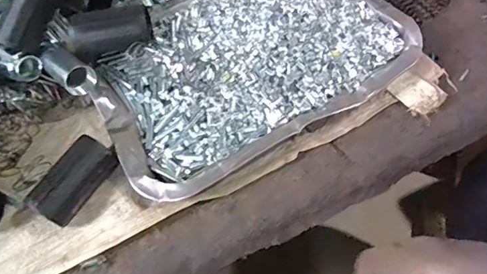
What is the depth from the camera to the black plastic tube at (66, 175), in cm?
31.4
